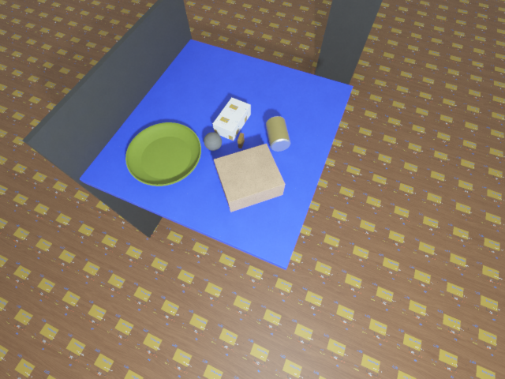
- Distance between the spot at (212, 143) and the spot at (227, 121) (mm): 110
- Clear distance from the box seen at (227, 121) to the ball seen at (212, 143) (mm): 22
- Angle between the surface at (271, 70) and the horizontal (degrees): 0
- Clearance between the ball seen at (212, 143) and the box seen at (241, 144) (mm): 58
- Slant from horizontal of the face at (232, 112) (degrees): 0
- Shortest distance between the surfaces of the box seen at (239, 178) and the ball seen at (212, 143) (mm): 74
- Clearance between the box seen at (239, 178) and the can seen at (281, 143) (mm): 25
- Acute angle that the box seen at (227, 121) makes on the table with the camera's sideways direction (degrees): 63
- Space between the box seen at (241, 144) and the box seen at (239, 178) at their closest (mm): 62
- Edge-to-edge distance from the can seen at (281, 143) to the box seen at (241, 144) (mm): 87
